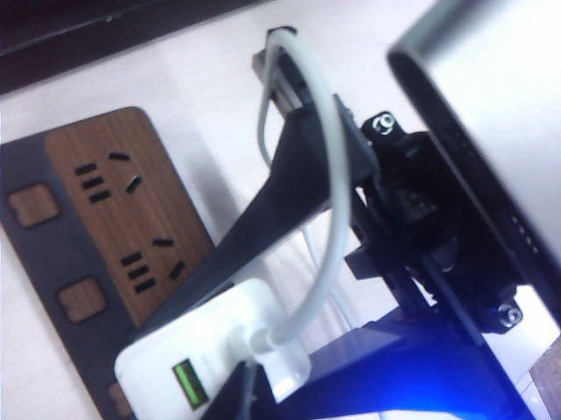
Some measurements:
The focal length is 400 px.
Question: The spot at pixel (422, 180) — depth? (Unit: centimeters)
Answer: It's 11.5 centimeters away.

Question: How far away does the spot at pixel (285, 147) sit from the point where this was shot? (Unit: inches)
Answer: It's about 4.4 inches away.

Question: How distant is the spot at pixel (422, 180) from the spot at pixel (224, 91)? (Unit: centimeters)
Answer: About 14.8 centimeters apart.

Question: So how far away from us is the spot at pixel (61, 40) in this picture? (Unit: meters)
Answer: The depth is 0.177 meters.

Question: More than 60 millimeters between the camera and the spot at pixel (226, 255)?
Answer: yes

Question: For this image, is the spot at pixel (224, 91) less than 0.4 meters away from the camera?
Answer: yes

